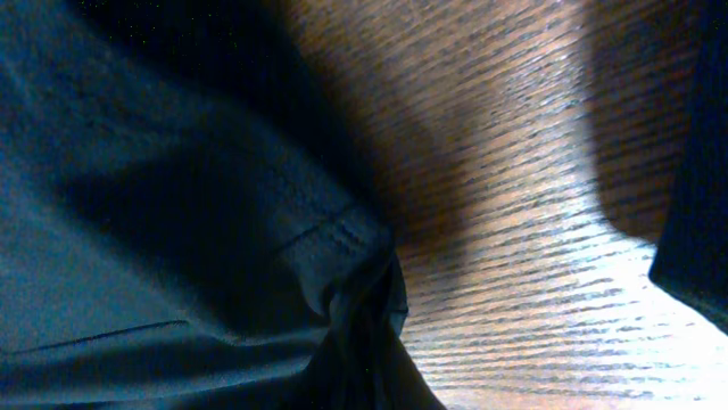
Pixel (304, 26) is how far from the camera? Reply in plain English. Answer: The depth of pixel (304, 26) is 2.9 in.
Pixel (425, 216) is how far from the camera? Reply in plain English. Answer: The depth of pixel (425, 216) is 3.2 in.
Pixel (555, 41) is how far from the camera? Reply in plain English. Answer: The depth of pixel (555, 41) is 2.4 in.
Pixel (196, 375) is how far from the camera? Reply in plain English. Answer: The depth of pixel (196, 375) is 4.5 in.
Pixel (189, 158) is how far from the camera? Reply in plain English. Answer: The depth of pixel (189, 158) is 3.3 in.
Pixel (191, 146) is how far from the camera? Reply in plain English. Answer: The depth of pixel (191, 146) is 3.2 in.
